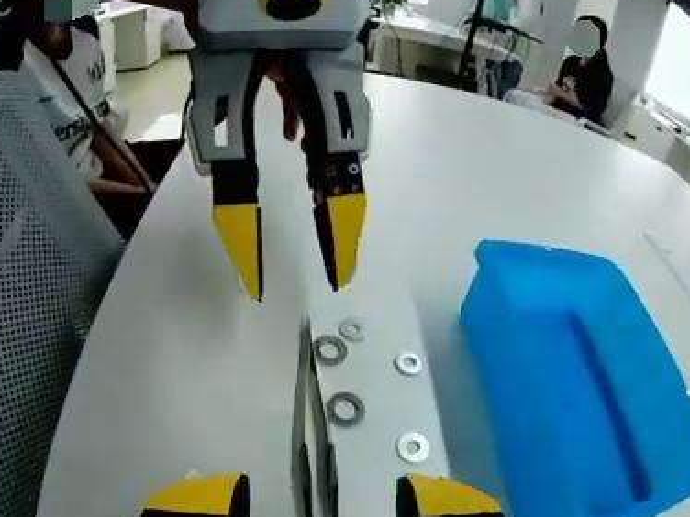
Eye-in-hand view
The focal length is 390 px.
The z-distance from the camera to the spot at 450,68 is 82.7 in.
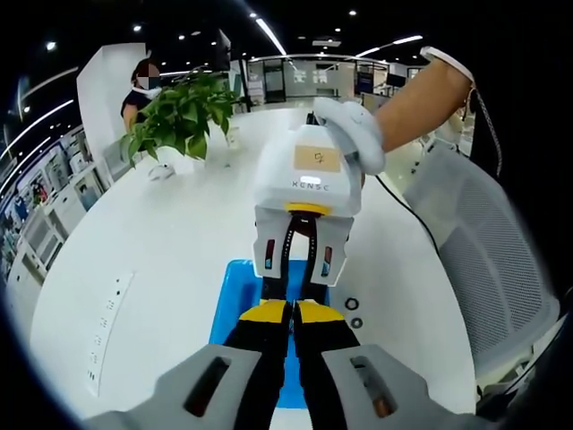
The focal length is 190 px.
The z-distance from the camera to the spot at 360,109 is 3.8 in.
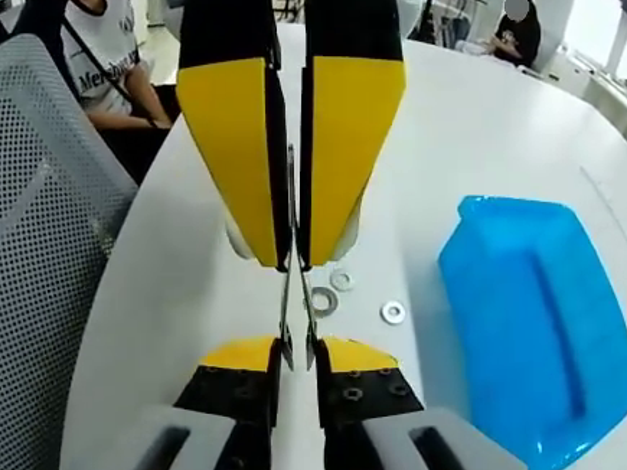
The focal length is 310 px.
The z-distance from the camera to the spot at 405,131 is 12.0 in.
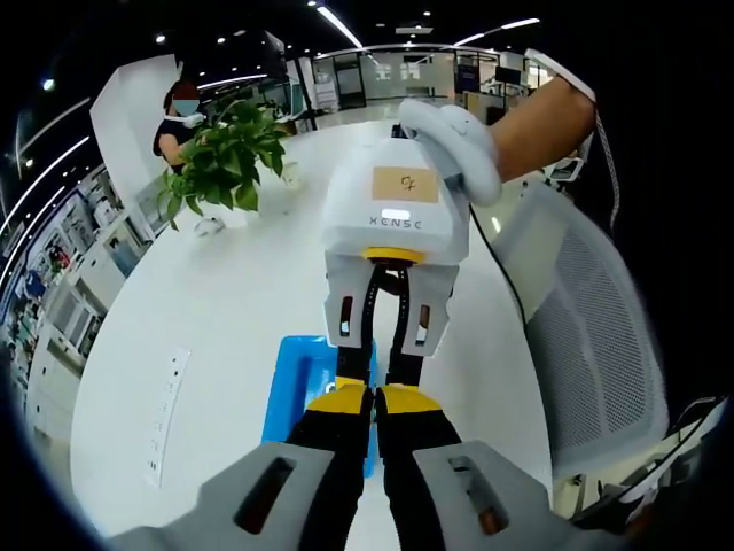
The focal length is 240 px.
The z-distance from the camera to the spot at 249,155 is 18.3 in.
